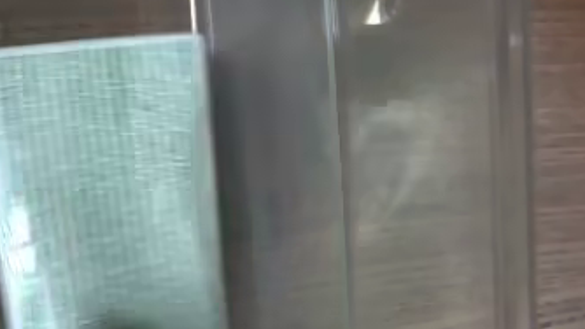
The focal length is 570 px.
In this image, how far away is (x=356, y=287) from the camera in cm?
17.9

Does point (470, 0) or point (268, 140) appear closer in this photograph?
point (268, 140)

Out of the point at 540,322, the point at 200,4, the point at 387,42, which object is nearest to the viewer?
the point at 200,4

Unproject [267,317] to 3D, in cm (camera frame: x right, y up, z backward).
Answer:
(-0.8, -4.5, -16.7)

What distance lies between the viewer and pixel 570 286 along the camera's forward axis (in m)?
0.214

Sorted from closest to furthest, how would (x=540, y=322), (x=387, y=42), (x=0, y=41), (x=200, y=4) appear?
(x=0, y=41) → (x=200, y=4) → (x=387, y=42) → (x=540, y=322)

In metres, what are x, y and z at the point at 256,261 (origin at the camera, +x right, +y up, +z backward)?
(-0.011, -0.028, -0.165)

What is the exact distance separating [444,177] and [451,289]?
3.6 centimetres

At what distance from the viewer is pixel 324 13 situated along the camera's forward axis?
0.169m

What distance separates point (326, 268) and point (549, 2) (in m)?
0.114

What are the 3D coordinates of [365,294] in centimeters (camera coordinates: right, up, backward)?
(2.1, -4.0, -18.0)

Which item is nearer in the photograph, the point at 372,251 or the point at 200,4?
the point at 200,4

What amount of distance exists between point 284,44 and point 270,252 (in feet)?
0.197

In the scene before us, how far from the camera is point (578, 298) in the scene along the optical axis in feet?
0.707

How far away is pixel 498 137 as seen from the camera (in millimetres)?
198

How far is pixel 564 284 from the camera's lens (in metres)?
0.213

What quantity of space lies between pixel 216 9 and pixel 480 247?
4.51 inches

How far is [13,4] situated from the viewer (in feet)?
0.438

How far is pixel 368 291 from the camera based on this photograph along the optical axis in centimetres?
18.1

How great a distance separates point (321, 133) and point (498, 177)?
0.065m

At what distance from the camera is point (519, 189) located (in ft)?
0.663

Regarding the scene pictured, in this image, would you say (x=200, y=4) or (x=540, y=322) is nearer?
(x=200, y=4)

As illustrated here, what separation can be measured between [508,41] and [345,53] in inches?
2.30
